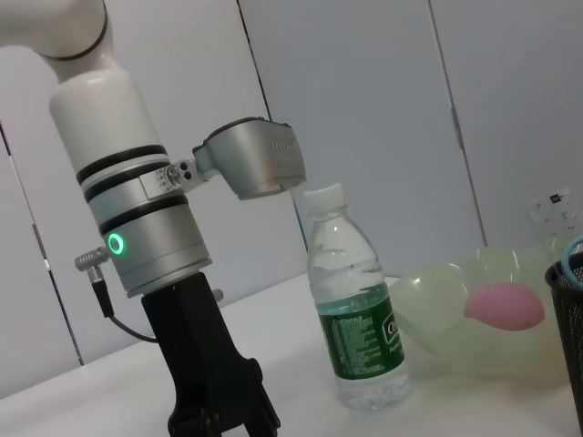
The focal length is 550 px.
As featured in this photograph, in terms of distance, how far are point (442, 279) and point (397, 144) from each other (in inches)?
8.27

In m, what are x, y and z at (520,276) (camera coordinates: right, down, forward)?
(0.223, 0.057, 0.556)

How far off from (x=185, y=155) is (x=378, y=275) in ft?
1.745

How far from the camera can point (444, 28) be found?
0.597m

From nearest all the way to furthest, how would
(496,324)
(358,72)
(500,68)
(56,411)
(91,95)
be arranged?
1. (91,95)
2. (496,324)
3. (500,68)
4. (56,411)
5. (358,72)

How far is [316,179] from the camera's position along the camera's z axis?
894 millimetres

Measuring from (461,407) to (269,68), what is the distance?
66.6cm

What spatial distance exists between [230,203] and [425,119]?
0.380 metres

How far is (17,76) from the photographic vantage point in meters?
0.766

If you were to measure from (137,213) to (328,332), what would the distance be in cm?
18.1

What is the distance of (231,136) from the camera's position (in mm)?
336

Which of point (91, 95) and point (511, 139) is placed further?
point (511, 139)

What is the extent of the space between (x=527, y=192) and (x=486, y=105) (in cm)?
10.0

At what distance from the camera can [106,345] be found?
0.817m

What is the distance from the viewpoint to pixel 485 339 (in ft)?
1.338

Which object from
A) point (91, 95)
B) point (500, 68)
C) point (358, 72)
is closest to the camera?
point (91, 95)

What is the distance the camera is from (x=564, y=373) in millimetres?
407

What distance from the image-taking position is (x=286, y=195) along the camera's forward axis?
96.5 centimetres

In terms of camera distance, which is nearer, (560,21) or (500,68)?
(560,21)

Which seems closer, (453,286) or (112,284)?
(453,286)

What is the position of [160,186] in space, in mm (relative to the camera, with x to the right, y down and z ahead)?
(-85, -21, 343)

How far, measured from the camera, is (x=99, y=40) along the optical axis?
34.9 cm

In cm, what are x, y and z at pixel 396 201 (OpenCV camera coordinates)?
(13.3, -2.5, 74.3)
